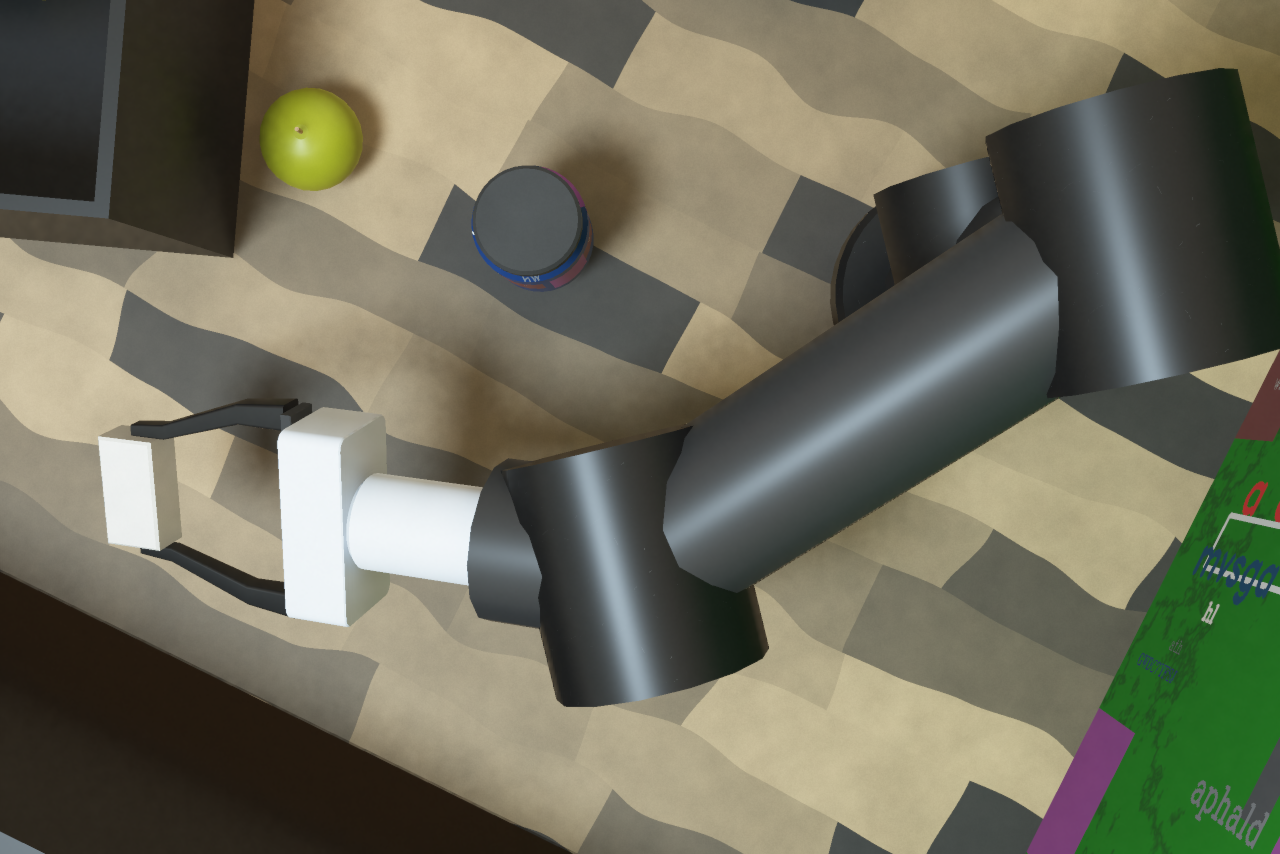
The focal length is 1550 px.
Operator: Can you tell how far the jar at (533,228) is from the camera?
Robot: 85 centimeters.
Operator: what's the real distance the block at (139,489) to the jar at (533,228)
Robot: 25 centimeters.
Operator: If I'm looking through this camera, how far away is the block at (139,489)?
Robot: 81 centimeters.
Operator: Is the spot at pixel (159,224) or is the spot at pixel (1029,470) the farther one from the camera?
Robot: The spot at pixel (1029,470).
Operator: For this image, determine the depth of the spot at pixel (1214,64).
Robot: 95 centimeters.
Operator: Distance of the spot at pixel (205,114) from the lens?
Robot: 88 centimeters.
